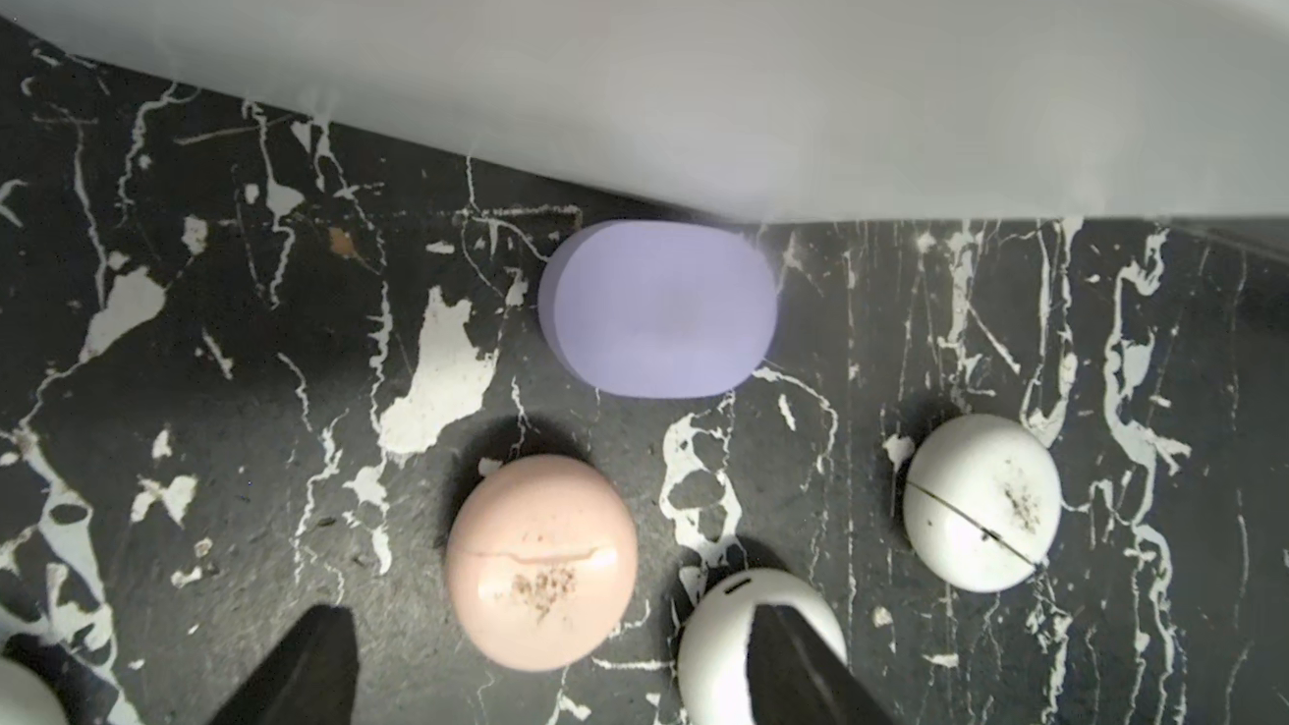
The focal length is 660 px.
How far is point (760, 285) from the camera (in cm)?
16.8
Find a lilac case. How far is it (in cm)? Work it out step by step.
Location: (653, 292)
Opposite edges: (538, 309), (775, 309)
Size in pixels = 775 − 538 = 237 px
Actual size ≈ 6.1 cm
Depth = focal length × actual size ÷ size in pixels = 660 × 6.1 ÷ 237 = 17.0 cm
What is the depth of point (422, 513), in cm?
17.3
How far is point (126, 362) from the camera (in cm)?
15.3
